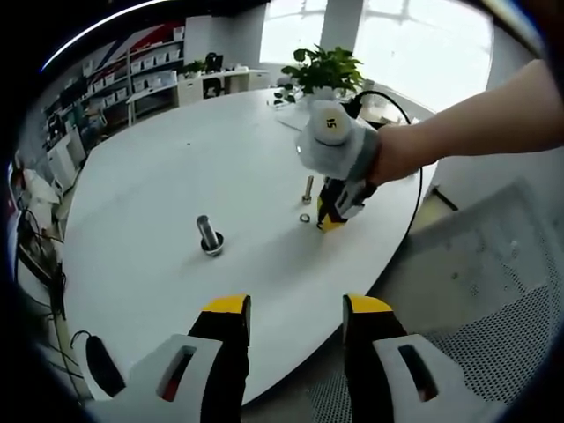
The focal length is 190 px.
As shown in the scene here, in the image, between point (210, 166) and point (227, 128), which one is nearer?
point (210, 166)

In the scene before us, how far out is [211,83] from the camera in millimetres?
2745

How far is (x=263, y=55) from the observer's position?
9.193 ft

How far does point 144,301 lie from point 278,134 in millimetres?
556

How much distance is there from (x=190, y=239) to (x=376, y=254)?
1.025 feet

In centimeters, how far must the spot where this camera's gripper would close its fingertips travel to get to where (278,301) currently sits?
12.3

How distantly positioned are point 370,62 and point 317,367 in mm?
2933

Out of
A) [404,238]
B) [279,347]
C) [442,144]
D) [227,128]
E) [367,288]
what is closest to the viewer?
[442,144]

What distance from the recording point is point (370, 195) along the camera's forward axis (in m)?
0.216

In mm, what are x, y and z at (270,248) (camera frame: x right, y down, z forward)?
(-36, 53, 280)

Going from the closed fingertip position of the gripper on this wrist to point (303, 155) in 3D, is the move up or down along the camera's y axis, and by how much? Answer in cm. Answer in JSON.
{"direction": "up", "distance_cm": 11.2}

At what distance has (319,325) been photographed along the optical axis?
21.0 centimetres

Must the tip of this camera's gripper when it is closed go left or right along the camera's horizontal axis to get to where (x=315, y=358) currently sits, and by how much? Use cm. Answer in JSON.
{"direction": "right", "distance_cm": 2.8}

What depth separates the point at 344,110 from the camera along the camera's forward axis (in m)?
0.144

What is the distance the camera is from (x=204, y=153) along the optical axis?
0.444 m

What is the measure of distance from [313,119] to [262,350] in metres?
0.256

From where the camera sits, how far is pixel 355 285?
0.252 meters

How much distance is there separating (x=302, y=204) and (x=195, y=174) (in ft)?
0.838

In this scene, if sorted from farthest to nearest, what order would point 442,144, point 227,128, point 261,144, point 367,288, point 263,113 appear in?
point 263,113 > point 227,128 > point 261,144 > point 367,288 > point 442,144

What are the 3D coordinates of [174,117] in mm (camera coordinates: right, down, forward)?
(-565, -455, 659)

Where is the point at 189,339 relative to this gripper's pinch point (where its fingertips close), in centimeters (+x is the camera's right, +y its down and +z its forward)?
(-4.1, 0.2, -6.9)

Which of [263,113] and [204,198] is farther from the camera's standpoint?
[263,113]

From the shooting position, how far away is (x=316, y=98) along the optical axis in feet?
2.579

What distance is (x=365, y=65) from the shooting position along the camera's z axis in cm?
182.3

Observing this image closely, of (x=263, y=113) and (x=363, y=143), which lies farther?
(x=263, y=113)

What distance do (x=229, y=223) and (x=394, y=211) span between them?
338mm

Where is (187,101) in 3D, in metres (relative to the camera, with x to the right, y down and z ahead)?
(-1.584, -1.670, 2.066)
